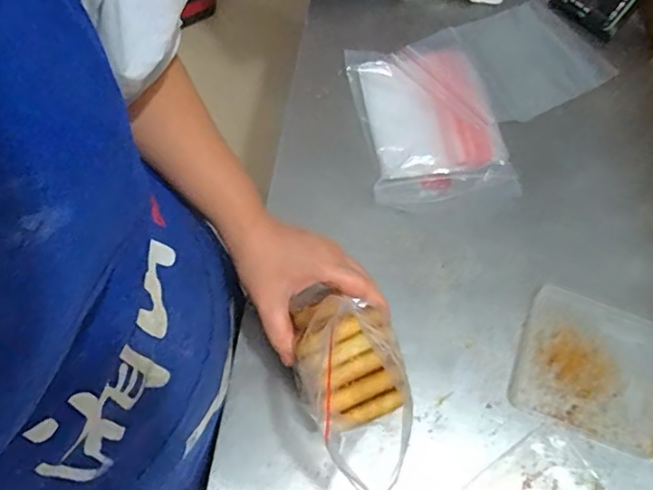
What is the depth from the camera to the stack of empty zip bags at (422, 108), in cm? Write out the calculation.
Edge pixels: (446, 29), (486, 198)
Real size across the line of sight: about 20.4 cm
Apparent size = sqrt((486 - 446)^2 + (198 - 29)^2) = 174 px
Focal length: about 560 px
Depth = focal length * real size / apparent size = 560 * 20.4 / 174 = 65.7 cm
